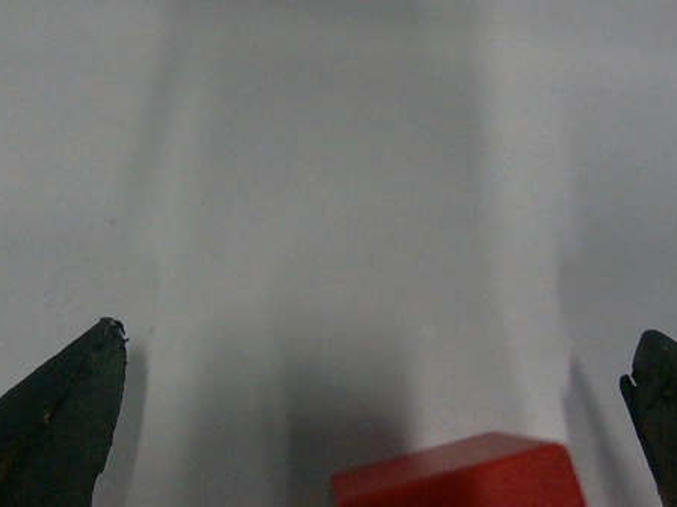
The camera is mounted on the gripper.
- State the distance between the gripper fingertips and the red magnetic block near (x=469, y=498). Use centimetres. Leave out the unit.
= 2.8
